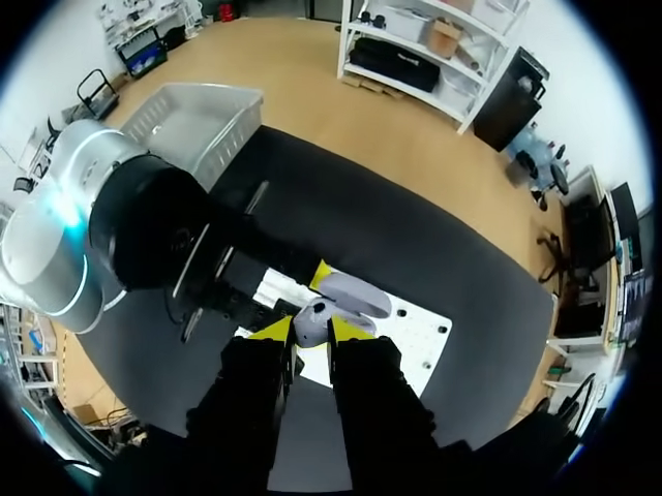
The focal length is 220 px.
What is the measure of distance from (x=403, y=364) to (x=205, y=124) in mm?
605

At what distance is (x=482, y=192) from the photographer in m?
1.245

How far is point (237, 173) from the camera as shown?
1.167 feet

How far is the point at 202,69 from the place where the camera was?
62.23 inches

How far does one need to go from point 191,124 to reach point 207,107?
55 mm

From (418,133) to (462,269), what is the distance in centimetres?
142.1

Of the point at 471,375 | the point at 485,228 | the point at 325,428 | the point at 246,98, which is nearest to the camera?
the point at 325,428

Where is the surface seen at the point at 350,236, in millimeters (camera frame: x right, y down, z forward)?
(48, -7, 329)

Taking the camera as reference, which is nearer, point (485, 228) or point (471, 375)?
point (471, 375)

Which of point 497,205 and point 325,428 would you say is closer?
point 325,428

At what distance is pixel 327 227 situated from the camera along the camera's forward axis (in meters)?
0.331

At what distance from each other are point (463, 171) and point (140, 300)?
5.945 feet

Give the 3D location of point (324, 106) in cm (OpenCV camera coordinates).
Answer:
(4.2, -98.0, 138.9)

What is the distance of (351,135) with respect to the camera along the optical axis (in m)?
1.317

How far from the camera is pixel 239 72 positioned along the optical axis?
152.5 centimetres

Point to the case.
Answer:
(313, 318)

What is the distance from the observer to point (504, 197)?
1.247m

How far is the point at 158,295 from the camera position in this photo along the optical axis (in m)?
0.286
